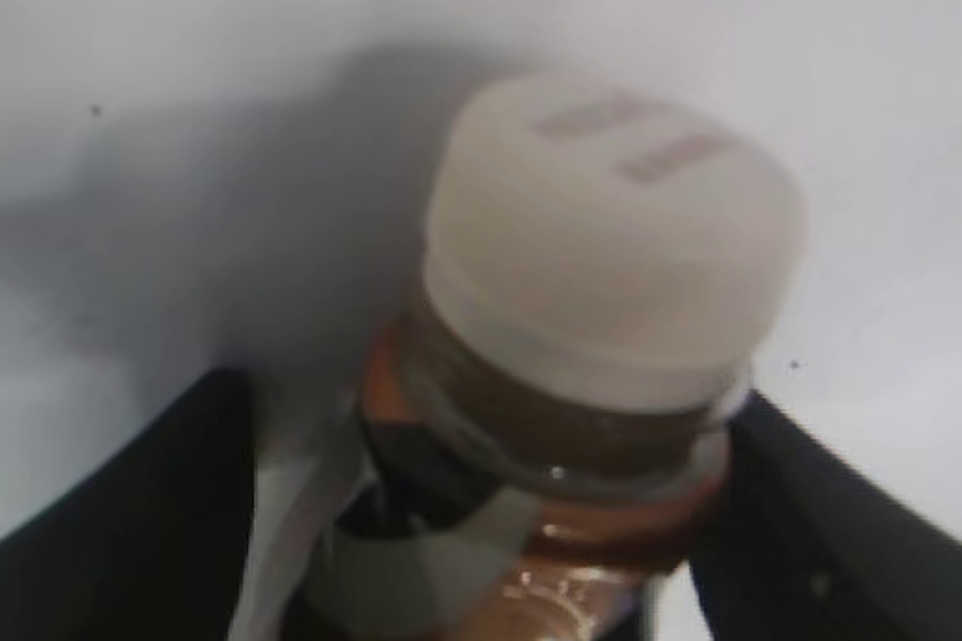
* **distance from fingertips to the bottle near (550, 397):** 4.8 cm.
